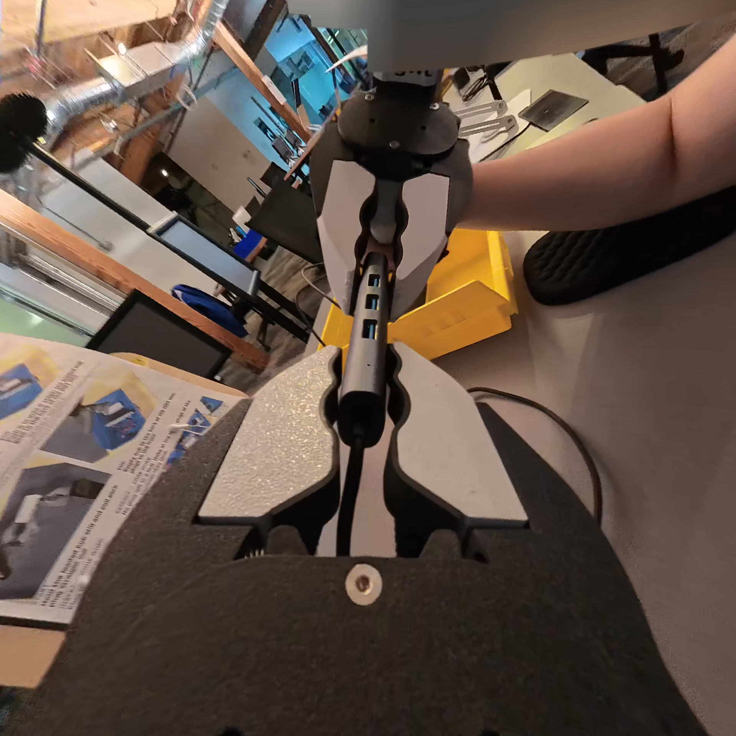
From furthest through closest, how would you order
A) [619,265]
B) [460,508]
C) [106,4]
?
[106,4], [619,265], [460,508]

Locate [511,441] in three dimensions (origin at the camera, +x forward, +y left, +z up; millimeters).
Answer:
(82, -38, -19)

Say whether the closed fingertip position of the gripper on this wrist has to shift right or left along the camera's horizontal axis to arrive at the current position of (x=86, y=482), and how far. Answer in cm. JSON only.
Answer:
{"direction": "left", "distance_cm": 32.6}

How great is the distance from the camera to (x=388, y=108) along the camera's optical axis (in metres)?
0.19

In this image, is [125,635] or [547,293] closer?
[125,635]

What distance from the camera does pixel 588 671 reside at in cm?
4.1

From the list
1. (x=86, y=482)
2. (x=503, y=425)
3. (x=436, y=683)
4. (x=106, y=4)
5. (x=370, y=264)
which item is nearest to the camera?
(x=436, y=683)

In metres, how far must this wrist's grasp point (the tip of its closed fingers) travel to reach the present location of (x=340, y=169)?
0.11

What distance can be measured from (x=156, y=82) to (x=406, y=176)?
6.00 m

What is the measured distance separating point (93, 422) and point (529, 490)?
0.50 metres

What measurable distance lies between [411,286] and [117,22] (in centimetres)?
583.1

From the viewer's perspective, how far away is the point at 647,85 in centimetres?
148.2

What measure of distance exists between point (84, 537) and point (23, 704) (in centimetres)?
560.9

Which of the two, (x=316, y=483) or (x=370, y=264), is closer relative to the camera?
(x=316, y=483)

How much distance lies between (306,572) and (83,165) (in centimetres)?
655.7

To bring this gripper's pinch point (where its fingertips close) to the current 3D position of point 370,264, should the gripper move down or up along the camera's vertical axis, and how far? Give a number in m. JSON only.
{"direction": "up", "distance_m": 0.046}

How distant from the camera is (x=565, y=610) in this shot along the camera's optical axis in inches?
1.96

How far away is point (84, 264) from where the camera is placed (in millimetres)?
2424

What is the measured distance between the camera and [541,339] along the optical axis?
35.3cm

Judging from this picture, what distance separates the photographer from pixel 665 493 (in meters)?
0.22

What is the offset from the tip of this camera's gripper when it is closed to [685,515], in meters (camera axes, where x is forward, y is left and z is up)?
(0.062, -0.213, -0.107)

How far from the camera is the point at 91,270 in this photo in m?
2.45

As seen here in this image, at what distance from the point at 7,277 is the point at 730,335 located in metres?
4.83

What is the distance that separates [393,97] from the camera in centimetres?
18.9

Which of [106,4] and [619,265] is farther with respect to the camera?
[106,4]

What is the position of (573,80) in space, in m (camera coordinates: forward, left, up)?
(0.673, -0.447, 0.627)

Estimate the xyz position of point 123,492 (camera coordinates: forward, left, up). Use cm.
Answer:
(36.9, 29.2, -14.8)
